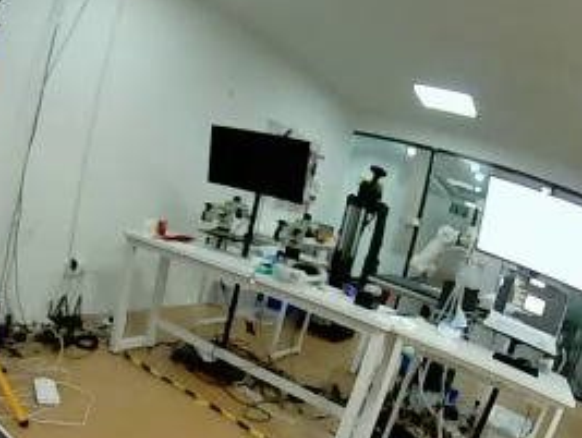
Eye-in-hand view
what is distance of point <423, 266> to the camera 2.96 meters
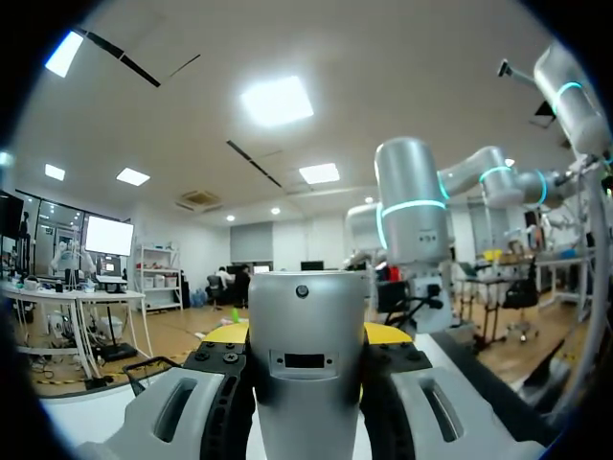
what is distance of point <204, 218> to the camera 5.04 meters
